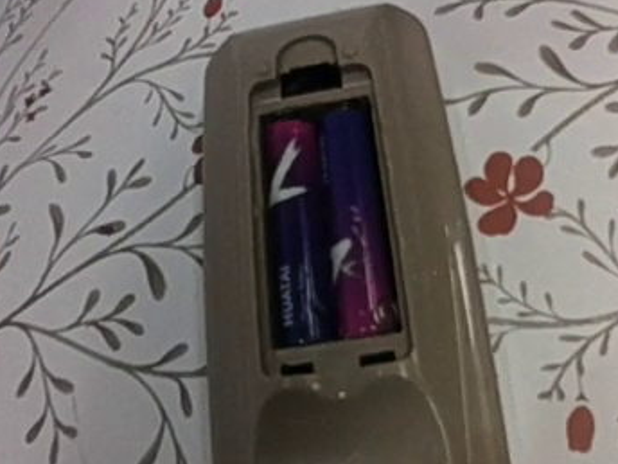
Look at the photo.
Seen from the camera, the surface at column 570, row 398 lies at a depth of 10.2 centimeters.
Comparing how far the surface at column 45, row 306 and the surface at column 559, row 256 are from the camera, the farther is the surface at column 45, row 306.
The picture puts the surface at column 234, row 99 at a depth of 11.9 centimeters.
